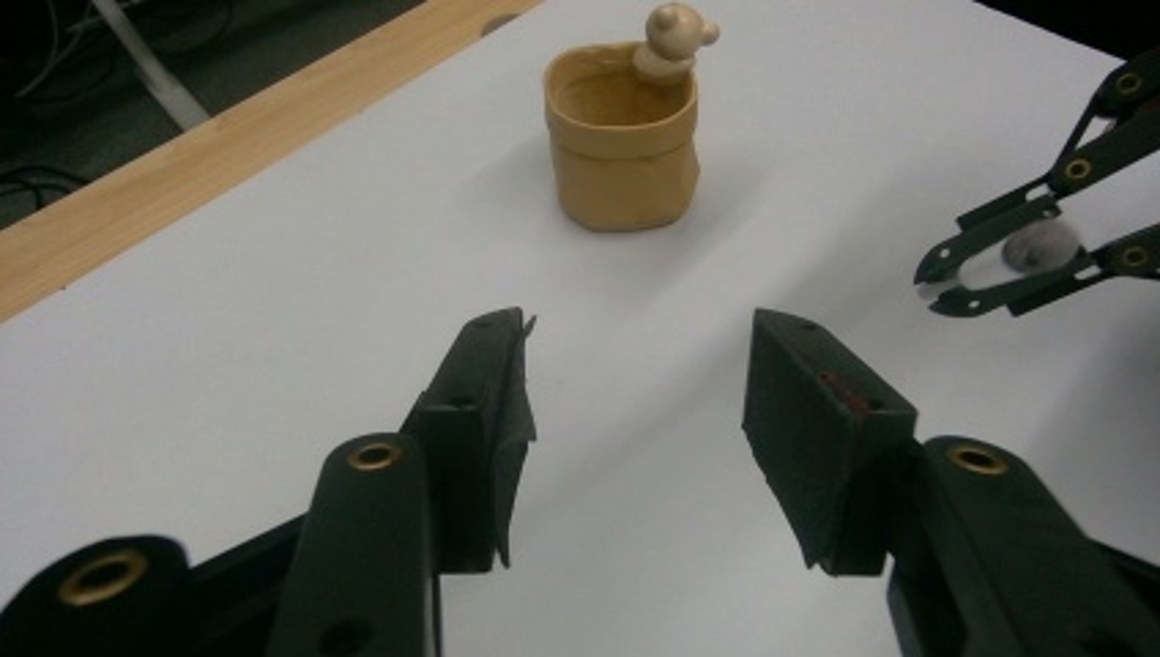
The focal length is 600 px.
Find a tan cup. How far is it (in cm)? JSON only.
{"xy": [622, 135], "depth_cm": 27.9}
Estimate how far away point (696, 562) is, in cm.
25.5
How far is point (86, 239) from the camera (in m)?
0.38
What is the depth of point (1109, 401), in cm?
28.8
